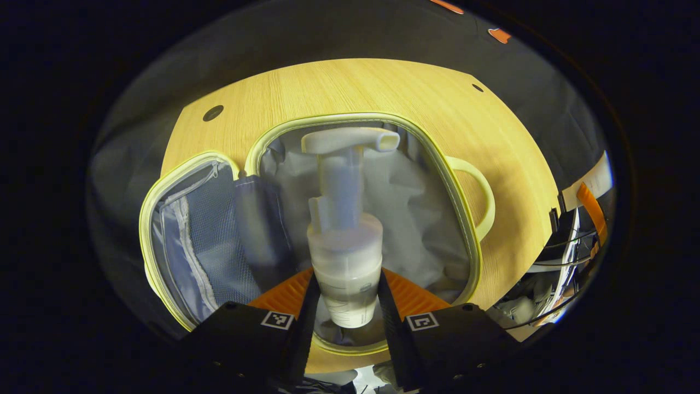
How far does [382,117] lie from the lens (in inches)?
8.65

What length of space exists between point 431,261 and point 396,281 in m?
0.121

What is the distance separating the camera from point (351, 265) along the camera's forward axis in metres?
0.099

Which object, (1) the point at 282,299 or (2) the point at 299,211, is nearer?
(1) the point at 282,299

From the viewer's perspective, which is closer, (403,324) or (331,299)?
(403,324)

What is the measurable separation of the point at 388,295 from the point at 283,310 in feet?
0.229

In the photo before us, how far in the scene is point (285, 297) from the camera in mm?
90

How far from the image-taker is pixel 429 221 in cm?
22.0

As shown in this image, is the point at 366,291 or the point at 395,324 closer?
the point at 395,324

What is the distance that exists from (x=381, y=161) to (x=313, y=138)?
182mm

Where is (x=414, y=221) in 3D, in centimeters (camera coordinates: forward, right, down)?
(22.6, 8.9, 3.3)

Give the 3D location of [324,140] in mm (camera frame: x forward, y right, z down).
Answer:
(79, -12, -33)

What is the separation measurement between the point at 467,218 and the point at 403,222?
0.087 meters

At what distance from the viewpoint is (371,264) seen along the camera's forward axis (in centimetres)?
10.4

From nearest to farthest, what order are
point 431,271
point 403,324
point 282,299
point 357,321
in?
point 403,324
point 282,299
point 357,321
point 431,271

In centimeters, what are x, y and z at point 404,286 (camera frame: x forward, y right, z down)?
(10.9, 4.0, 7.1)

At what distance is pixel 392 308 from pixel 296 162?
9.06 inches

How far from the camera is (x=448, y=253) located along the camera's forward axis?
199mm

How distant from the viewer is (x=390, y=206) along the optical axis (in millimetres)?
233

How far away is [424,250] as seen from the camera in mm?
214

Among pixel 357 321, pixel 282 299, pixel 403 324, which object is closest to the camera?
pixel 403 324

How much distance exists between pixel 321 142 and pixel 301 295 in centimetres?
10.5

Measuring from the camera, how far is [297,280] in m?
0.116
